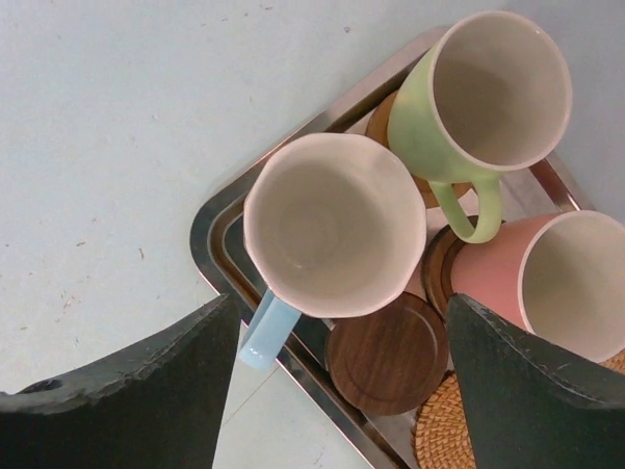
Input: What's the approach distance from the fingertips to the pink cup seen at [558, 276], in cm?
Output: roughly 8.8 centimeters
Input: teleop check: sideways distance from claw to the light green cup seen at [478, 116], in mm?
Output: right: 86 millimeters
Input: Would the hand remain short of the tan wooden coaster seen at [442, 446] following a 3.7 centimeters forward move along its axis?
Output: no
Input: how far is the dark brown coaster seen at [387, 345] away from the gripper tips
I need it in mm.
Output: roughly 180 millimeters
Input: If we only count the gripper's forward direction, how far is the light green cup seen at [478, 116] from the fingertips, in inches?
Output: roughly 6.5 inches
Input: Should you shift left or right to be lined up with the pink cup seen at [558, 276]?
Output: right
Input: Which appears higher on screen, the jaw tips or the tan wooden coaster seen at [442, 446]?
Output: the jaw tips
